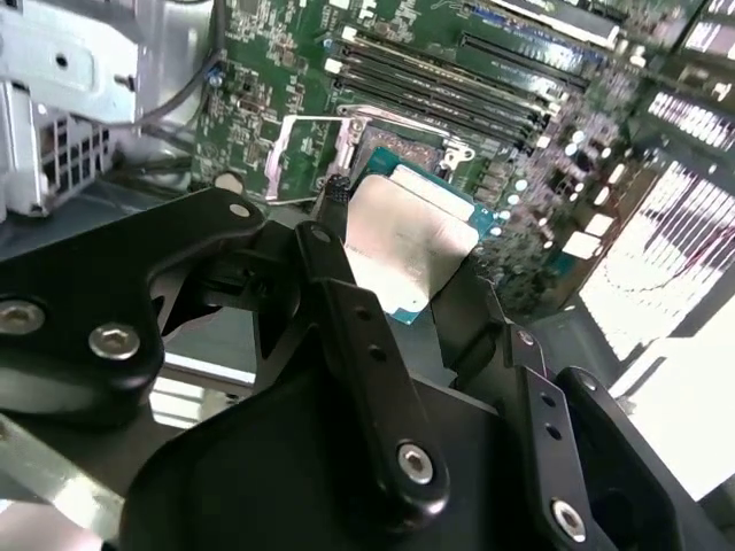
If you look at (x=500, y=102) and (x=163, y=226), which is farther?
(x=500, y=102)

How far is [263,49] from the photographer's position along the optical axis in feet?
0.965

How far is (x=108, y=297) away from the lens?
6.8cm

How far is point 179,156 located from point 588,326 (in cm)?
32.8

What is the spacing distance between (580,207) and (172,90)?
12.21 inches

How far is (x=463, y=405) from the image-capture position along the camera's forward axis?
0.088m

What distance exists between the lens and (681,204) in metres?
0.273

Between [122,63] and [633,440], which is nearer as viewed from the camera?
[633,440]

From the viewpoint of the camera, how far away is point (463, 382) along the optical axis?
123mm

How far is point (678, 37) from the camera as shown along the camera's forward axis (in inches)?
11.16

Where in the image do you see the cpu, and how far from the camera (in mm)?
[407, 246], 147 mm

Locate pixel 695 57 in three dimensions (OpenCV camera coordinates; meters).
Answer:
(0.195, -0.127, 0.266)

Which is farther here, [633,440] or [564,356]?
[564,356]

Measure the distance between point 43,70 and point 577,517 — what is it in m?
0.287

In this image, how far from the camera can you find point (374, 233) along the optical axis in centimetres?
14.5

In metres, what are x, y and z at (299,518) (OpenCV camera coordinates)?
(-0.008, 0.030, 0.056)

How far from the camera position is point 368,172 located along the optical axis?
0.449ft

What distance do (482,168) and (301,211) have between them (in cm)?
13.9
